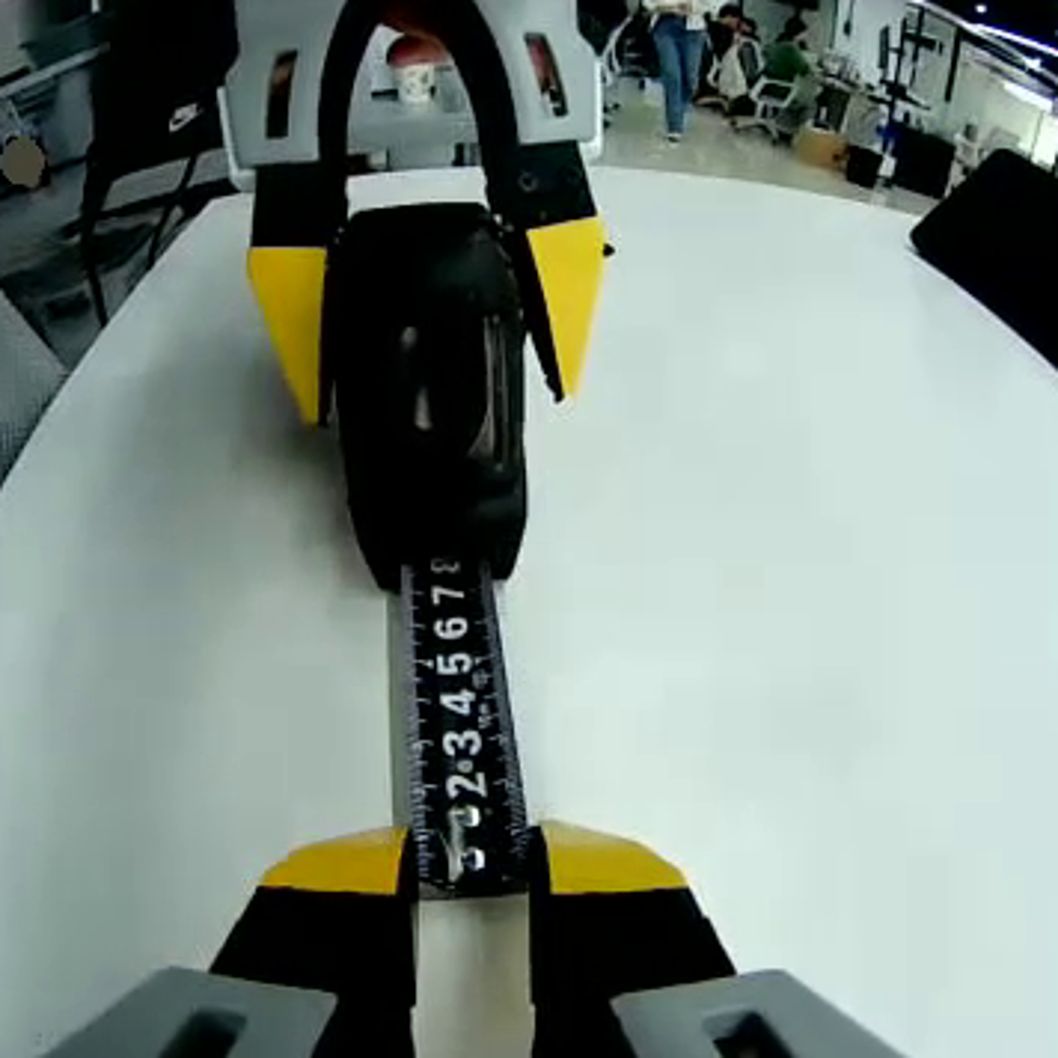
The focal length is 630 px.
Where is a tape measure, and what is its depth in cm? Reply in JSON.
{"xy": [462, 738], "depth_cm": 12.8}
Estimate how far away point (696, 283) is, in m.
0.30
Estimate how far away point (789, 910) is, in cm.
10.6
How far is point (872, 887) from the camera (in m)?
0.10
